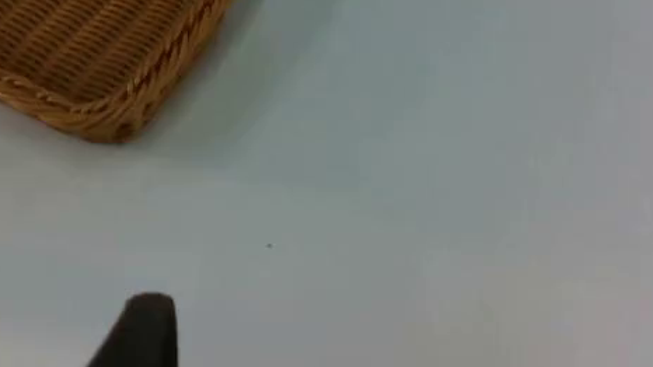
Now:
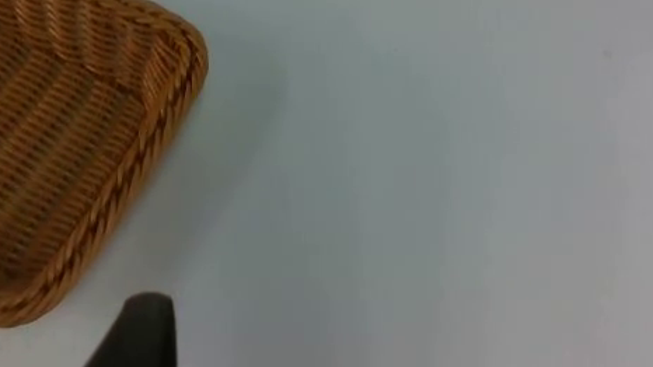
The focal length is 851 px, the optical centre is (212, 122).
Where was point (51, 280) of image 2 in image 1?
[129, 90]
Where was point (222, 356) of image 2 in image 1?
[286, 188]
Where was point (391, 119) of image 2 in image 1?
[440, 9]
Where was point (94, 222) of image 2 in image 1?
[168, 49]
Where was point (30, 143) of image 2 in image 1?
[109, 24]
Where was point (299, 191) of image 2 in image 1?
[355, 63]
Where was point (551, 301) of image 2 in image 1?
[602, 144]
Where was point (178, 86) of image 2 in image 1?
out of view
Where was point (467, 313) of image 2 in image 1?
[520, 154]
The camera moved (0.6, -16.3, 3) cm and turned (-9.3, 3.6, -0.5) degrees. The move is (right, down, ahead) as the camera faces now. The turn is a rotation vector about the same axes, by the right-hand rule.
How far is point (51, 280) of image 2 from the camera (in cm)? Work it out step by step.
Same point in image 1: (129, 90)
Lens distortion: small
Corrected for the turn = (129, 90) rotated by (9.3, -3.6, 0.5) degrees = (73, -52)
Disparity in y = -52 - 280 = -332 px
Pixels from centre = -52 - 122 = -174 px
Depth = (focal length * move down - pixels from centre * move ahead) / disparity = (851 * (-16.3) - (-174) * 3) / (-332) = (-13871.3 - (-522)) / (-332) = -13349.3 / (-332) = 40.2 cm
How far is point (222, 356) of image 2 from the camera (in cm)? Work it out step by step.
Same point in image 1: (286, 188)
Lens distortion: small
Corrected for the turn = (286, 188) rotated by (9.3, -3.6, 0.5) degrees = (232, 50)
Disparity in y = 50 - 356 = -306 px
Pixels from centre = 50 - 122 = -72 px
Depth = (focal length * move down - pixels from centre * move ahead) / disparity = (851 * (-16.3) - (-72) * 3) / (-306) = (-13871.3 - (-216)) / (-306) = -13655.3 / (-306) = 44.6 cm
